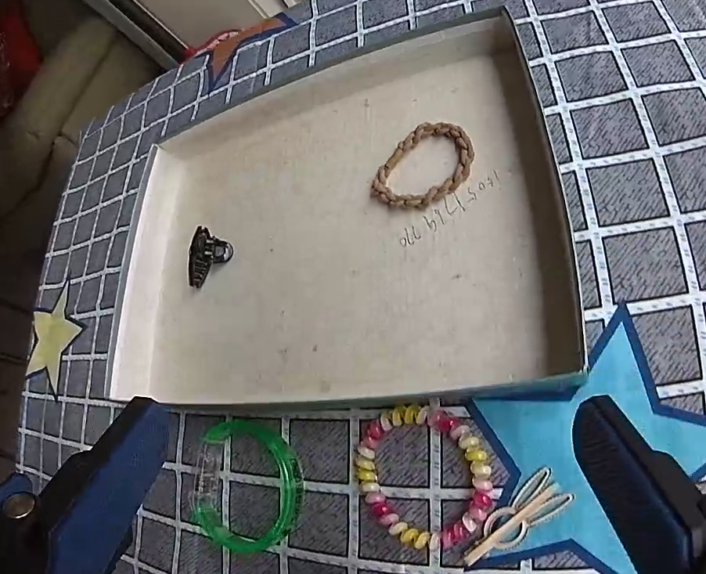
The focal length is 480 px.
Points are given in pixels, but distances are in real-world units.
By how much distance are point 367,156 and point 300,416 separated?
6.16 inches

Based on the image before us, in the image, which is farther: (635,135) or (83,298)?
(83,298)

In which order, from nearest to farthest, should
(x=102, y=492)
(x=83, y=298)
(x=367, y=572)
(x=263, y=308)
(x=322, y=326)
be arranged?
(x=102, y=492)
(x=367, y=572)
(x=322, y=326)
(x=263, y=308)
(x=83, y=298)

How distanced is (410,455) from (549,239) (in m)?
0.12

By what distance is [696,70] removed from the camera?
0.650ft

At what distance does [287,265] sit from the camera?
0.29 m

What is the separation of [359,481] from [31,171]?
120.5 cm

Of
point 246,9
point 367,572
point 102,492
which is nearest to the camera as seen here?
point 102,492

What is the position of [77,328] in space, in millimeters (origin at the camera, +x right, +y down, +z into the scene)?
(-256, 41, 395)

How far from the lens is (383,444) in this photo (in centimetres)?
22.8

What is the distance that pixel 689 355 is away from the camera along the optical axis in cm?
17.0

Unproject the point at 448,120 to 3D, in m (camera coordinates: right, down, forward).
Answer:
(0.055, -0.096, 0.264)

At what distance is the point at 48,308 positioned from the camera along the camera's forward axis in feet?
1.43

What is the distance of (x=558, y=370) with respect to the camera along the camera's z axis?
0.20 metres

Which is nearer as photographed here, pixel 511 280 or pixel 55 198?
pixel 511 280

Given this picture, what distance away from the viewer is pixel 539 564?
17.4 centimetres

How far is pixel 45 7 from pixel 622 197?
1.63 m

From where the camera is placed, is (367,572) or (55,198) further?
(55,198)

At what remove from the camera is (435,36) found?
26.0cm

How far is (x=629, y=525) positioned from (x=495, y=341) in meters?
0.14

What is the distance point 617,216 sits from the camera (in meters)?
0.20

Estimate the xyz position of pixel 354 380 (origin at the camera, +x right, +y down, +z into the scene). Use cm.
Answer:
(0.0, 4.8, 24.3)

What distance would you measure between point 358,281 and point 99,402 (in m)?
0.25
